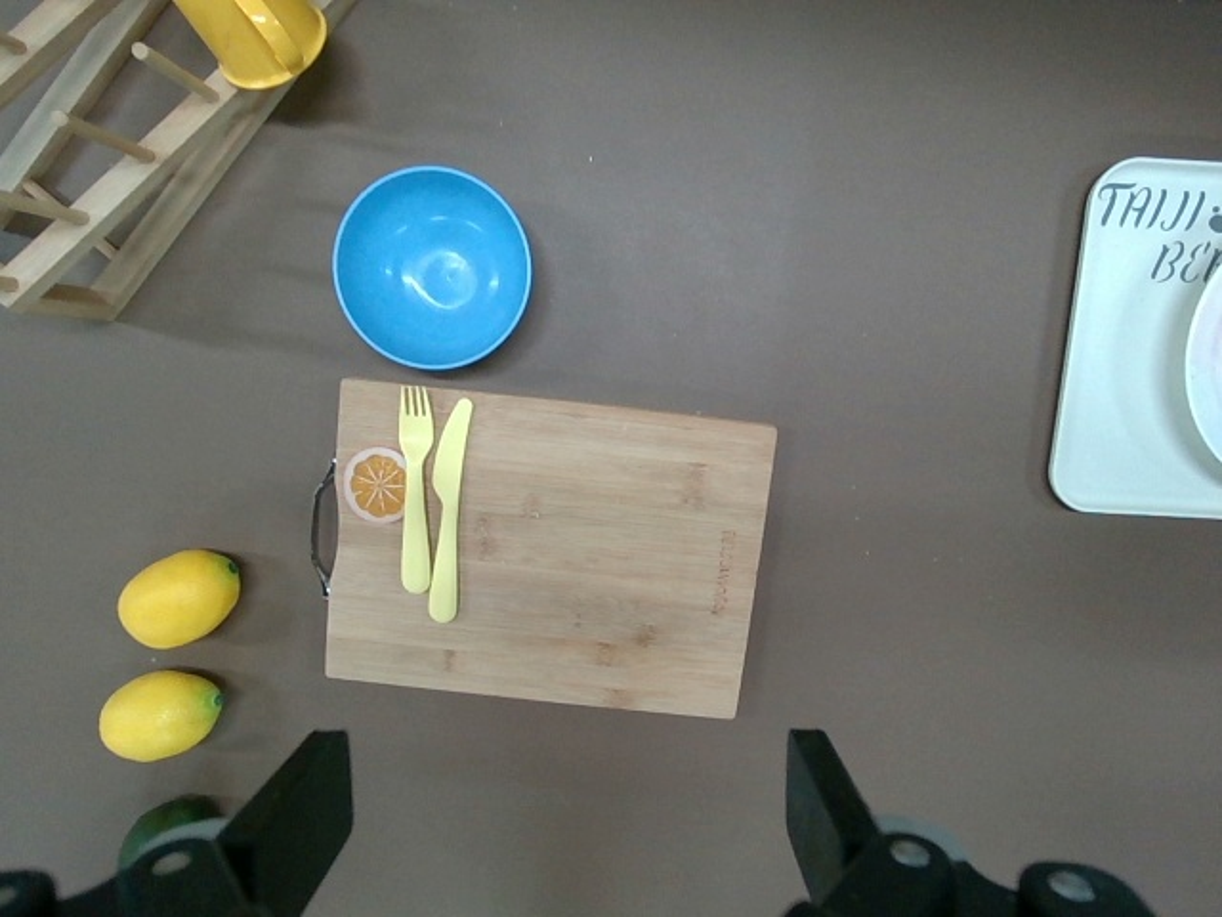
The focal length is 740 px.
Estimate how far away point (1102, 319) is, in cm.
56.0
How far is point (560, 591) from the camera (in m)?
0.57
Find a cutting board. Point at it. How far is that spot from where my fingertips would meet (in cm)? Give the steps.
Where the fingertips would meet: at (570, 746), depth: about 16.4 cm
Cutting board: at (575, 556), depth: about 57.0 cm
Forward = object depth - fingertip depth = 57.0 - 16.4 = 40.6 cm
Right of the fingertips: about -2.1 cm
Down from the fingertips: about 0.7 cm
Total distance = sqrt(forward^2 + right^2 + down^2) = sqrt(40.6^2 + (-2.1)^2 + 0.7^2) = 40.7 cm
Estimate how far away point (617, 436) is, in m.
0.56
